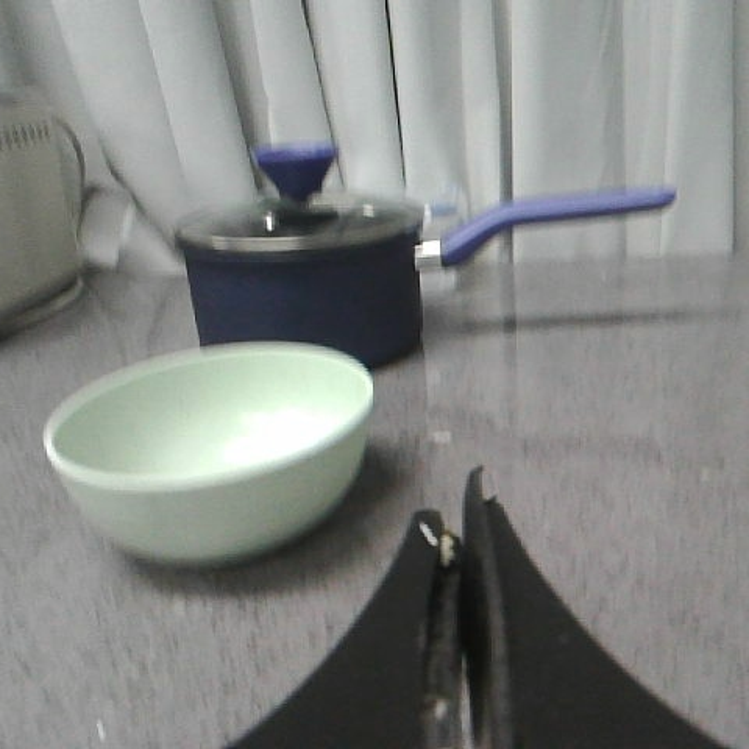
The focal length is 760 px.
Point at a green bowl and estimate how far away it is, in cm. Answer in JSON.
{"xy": [202, 456], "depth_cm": 38.7}
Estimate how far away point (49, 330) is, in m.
0.665
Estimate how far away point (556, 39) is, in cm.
69.7
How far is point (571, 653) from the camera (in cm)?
7.5
